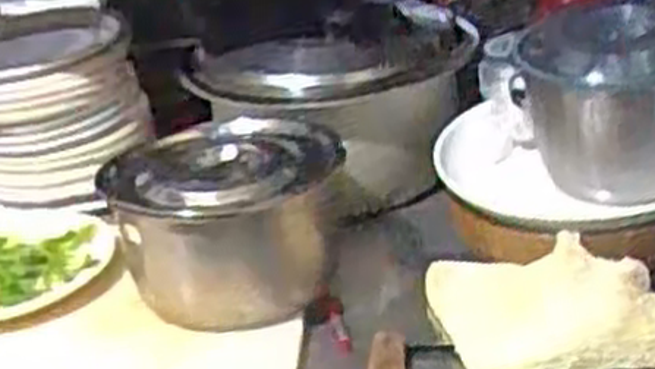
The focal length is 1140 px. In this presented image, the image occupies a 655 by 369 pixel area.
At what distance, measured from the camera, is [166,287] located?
40.19 inches

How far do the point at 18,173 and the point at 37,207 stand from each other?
44 millimetres

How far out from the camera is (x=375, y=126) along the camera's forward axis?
119.0 cm

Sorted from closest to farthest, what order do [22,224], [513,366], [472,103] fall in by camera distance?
[513,366] < [472,103] < [22,224]

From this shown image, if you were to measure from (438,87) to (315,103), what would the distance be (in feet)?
0.416

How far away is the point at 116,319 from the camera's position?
1054 millimetres

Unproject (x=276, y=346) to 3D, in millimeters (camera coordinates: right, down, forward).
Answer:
(-46, 145, 1020)

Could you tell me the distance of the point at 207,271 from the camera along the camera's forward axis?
101.2cm

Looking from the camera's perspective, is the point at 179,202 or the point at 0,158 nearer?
the point at 179,202

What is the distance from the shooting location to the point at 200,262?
3.299 feet

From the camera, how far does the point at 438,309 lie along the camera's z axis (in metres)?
1.004

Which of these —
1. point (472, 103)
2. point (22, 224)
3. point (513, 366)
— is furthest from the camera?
point (22, 224)

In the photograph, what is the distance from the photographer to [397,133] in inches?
47.54

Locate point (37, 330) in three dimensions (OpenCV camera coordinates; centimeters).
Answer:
(-26.7, 13.4, 105.7)

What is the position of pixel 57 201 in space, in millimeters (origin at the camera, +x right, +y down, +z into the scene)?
(-304, 19, 1299)

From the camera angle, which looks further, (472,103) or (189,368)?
(472,103)

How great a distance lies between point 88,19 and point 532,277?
2.189 ft

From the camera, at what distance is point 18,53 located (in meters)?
1.397

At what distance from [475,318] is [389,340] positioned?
0.264 ft

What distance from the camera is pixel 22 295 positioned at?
110.4 cm

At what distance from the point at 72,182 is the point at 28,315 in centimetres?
24.6

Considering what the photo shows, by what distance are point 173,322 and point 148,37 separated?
55.9 centimetres

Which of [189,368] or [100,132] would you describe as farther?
[100,132]
